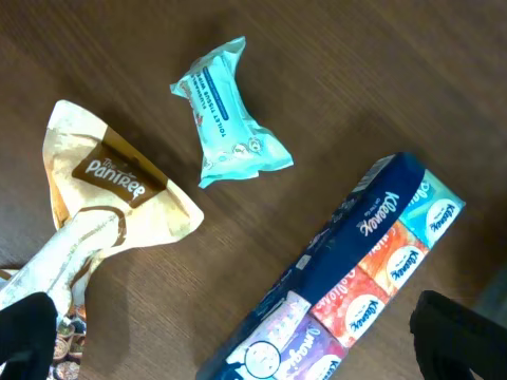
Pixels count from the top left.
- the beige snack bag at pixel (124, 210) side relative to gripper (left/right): Left
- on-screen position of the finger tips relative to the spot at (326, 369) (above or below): Above
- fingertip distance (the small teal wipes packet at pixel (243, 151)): 20 centimeters
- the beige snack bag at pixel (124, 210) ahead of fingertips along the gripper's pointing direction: 17 centimeters
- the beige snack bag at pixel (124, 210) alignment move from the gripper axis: 10 centimeters left, 6 centimeters down
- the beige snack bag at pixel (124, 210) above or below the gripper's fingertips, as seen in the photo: Above
